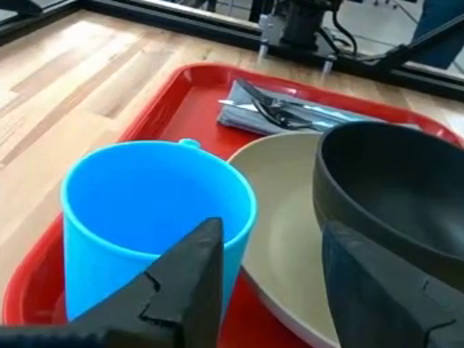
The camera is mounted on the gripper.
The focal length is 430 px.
How far is the grey napkin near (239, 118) from the end effector fingertips?
Answer:
366 mm
